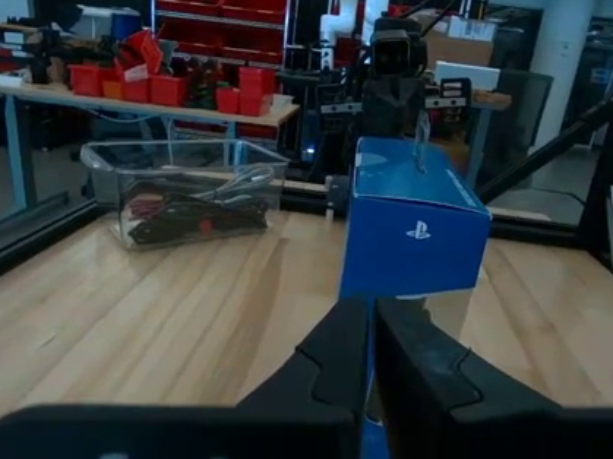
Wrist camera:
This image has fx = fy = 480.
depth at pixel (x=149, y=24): 457.0 centimeters
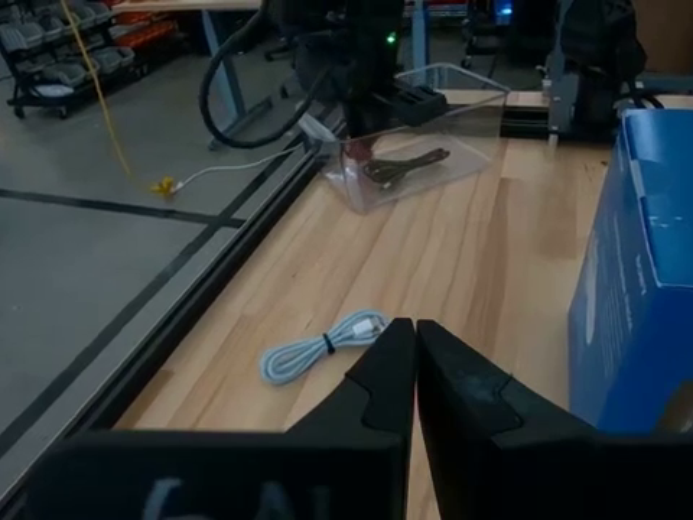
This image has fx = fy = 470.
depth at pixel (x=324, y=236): 54.5 centimeters
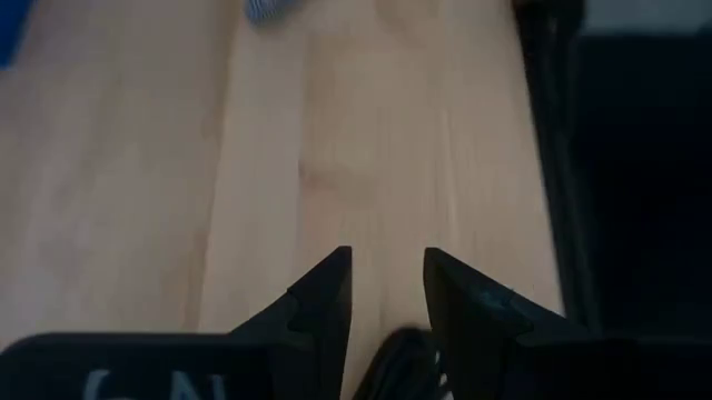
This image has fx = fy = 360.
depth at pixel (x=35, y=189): 19.7 centimeters
